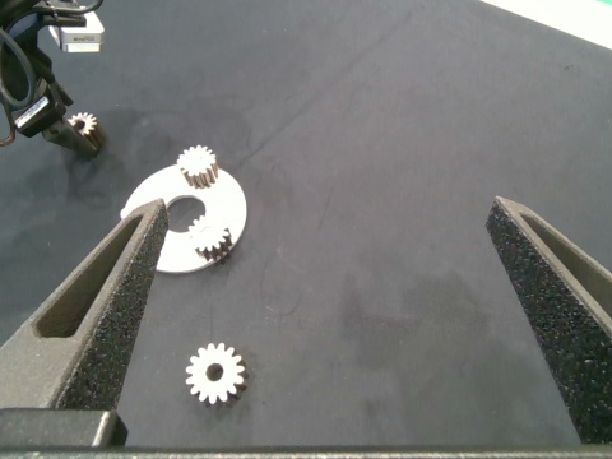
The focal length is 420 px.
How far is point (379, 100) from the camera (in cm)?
53.5
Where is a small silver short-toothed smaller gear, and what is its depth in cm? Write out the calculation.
Position in the image: (198, 165)
Opposite edges: (190, 148), (209, 186)
Apparent size = √((209 − 190)² + (186 − 148)²) = 42 px
Real size ≈ 4.9 cm
Depth = focal length × real size / apparent size = 420 × 4.9 / 42 = 49.0 cm
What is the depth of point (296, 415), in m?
0.362
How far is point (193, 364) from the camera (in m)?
0.360
